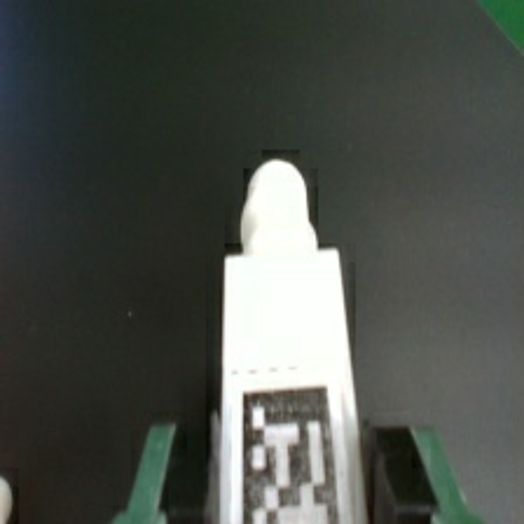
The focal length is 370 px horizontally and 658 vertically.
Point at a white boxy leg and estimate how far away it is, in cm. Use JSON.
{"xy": [286, 352], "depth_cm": 7.4}
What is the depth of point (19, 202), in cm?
14.7
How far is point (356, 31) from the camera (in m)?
0.183
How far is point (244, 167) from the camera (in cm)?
15.2
